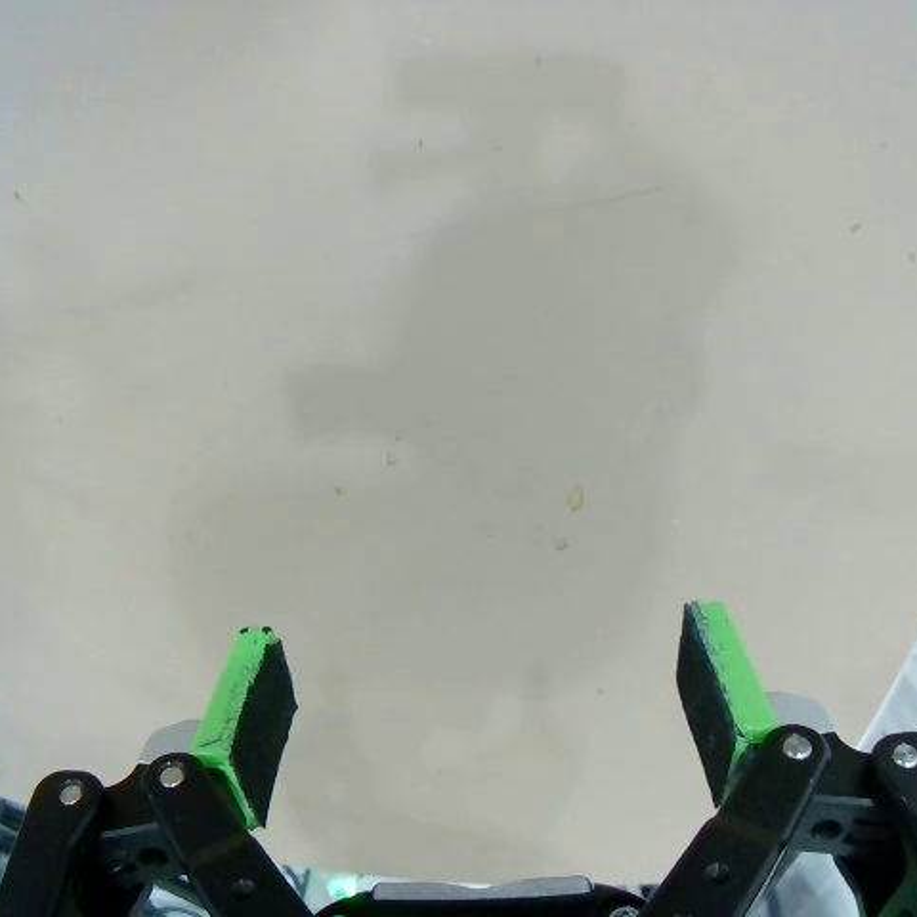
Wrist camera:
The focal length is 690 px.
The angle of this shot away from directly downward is 23°.
